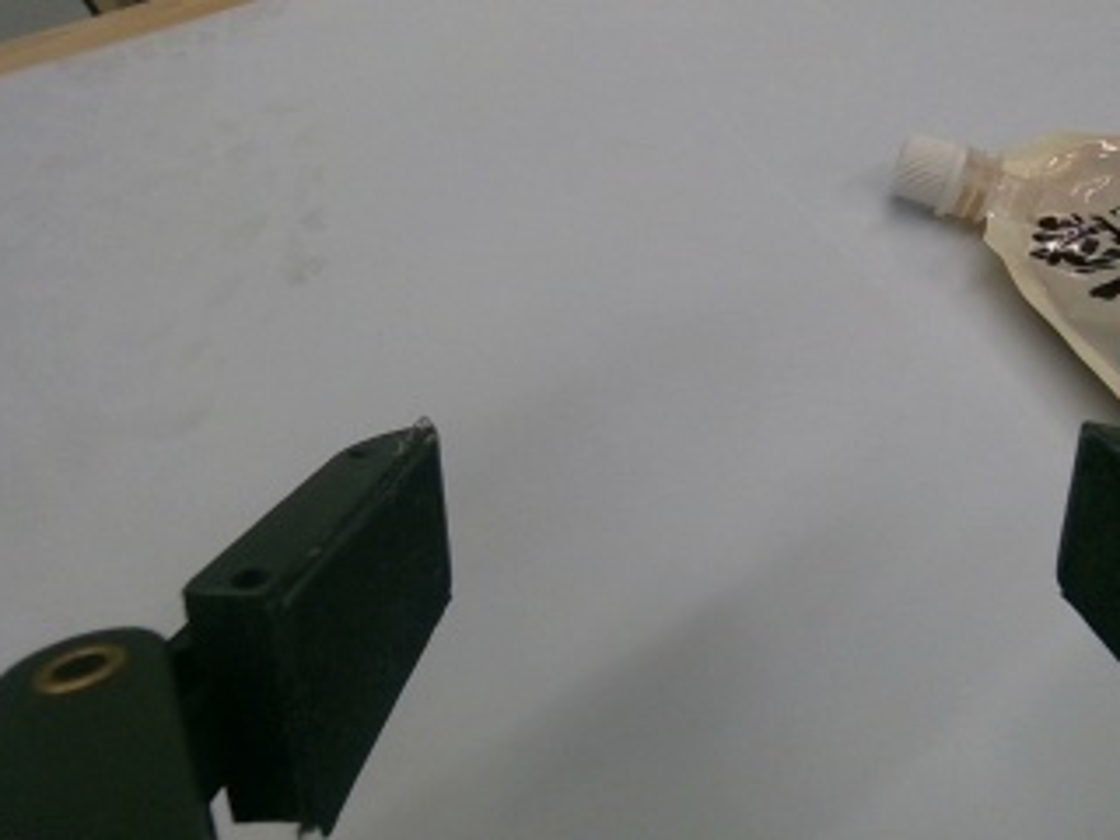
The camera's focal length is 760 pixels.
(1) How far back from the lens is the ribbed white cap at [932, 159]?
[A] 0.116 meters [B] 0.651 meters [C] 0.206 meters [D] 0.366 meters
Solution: [C]
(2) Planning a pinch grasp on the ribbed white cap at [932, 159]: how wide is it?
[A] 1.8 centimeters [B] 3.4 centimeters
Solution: [A]
